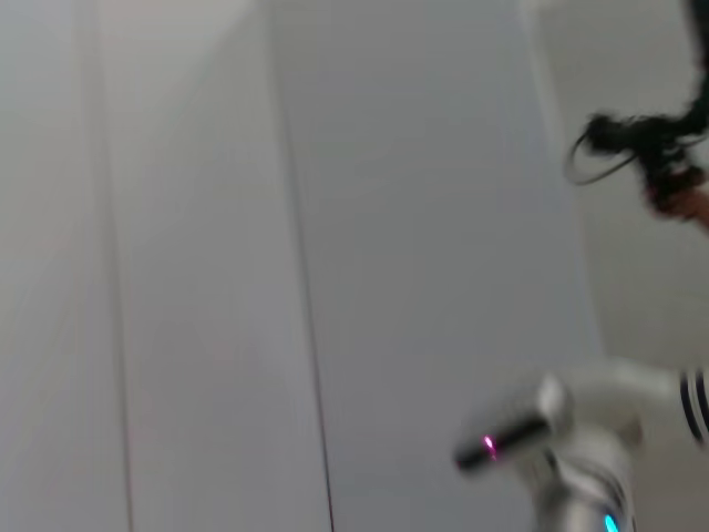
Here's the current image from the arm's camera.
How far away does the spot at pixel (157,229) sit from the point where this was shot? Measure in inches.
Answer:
27.6 inches
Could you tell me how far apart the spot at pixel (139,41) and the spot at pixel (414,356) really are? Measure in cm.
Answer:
52.8 centimeters
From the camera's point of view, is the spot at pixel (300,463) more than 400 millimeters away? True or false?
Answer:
True
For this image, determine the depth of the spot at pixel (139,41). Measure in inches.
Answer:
28.9 inches
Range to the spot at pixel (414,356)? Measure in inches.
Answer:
37.0 inches
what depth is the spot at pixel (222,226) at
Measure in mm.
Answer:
817 millimeters
